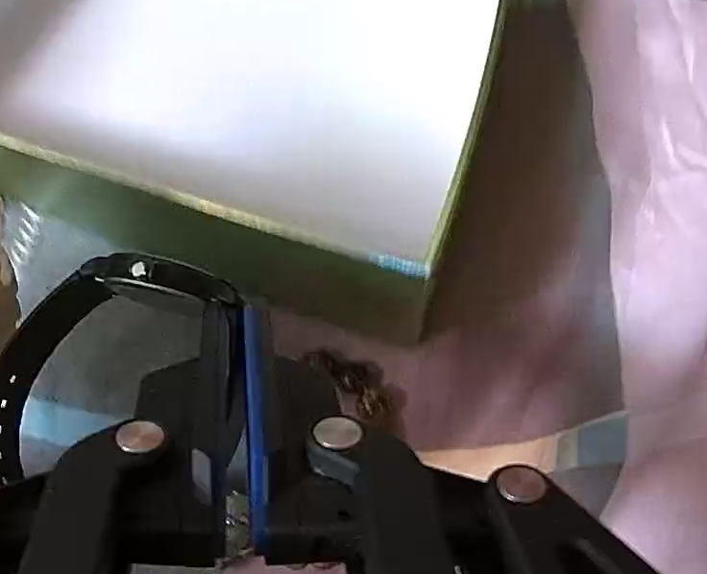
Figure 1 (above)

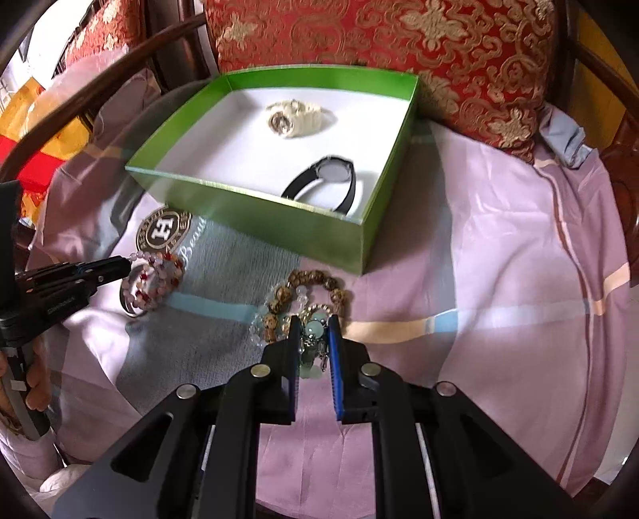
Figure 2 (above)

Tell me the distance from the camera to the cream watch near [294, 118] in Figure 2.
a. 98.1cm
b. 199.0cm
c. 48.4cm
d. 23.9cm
d. 23.9cm
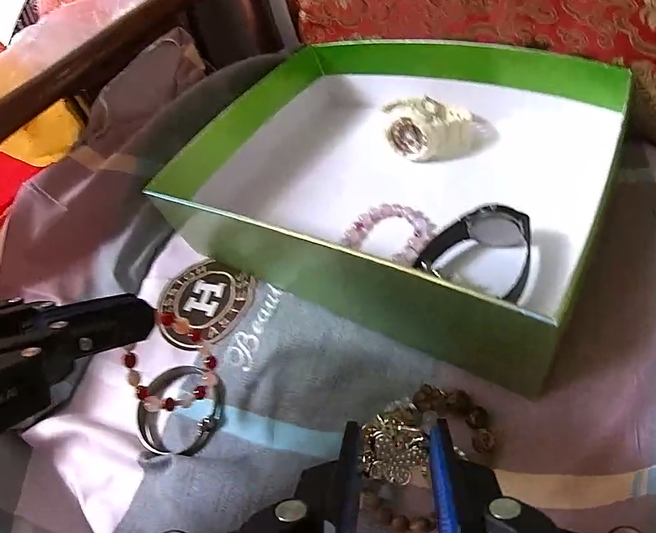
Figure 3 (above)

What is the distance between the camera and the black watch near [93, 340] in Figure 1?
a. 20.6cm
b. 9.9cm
a. 20.6cm
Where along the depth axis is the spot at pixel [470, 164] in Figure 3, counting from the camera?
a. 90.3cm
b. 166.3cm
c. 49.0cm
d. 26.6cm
d. 26.6cm
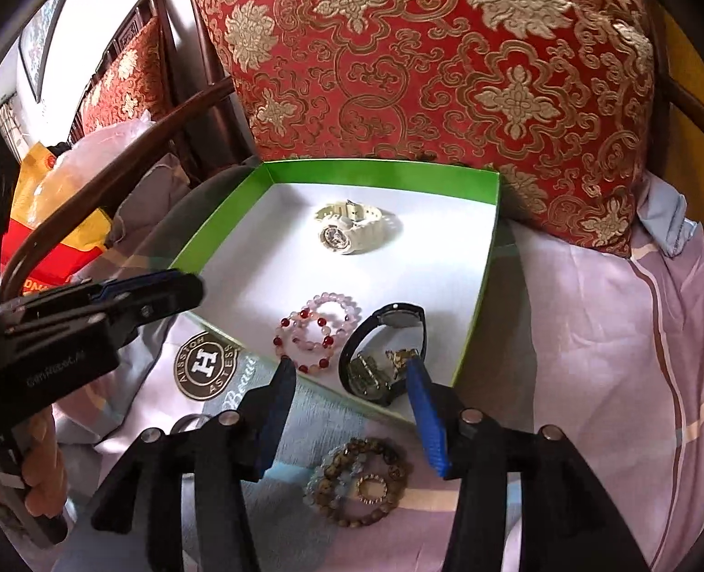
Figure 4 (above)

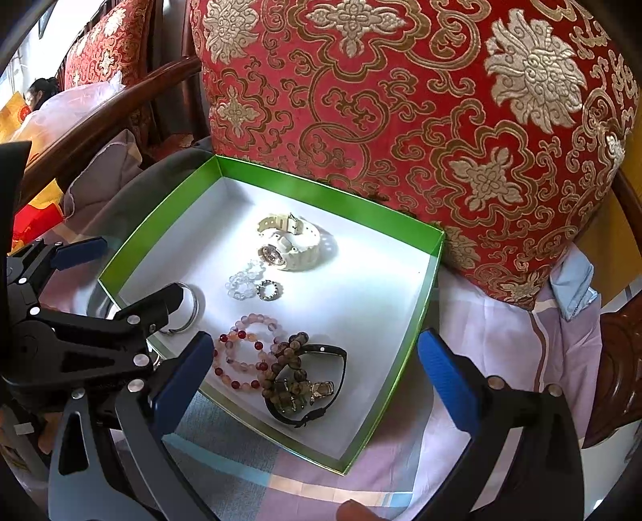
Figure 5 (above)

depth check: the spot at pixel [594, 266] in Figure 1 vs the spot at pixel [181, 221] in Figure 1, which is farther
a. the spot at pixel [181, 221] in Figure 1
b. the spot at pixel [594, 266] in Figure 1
b. the spot at pixel [594, 266] in Figure 1
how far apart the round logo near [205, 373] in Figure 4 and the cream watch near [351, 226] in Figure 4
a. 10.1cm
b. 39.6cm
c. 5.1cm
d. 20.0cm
d. 20.0cm
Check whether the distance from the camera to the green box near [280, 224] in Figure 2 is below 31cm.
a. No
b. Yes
b. Yes
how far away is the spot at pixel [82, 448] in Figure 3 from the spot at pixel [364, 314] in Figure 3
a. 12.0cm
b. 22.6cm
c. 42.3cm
b. 22.6cm
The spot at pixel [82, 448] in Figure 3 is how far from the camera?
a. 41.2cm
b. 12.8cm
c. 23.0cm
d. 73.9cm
c. 23.0cm
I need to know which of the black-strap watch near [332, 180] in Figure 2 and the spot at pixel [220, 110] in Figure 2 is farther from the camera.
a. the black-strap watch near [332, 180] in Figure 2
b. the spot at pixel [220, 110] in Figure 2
b. the spot at pixel [220, 110] in Figure 2
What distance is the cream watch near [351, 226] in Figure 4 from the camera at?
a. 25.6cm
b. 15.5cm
a. 25.6cm
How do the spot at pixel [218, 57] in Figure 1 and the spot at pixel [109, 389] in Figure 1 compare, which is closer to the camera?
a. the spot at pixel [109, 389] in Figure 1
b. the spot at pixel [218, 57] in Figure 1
a. the spot at pixel [109, 389] in Figure 1
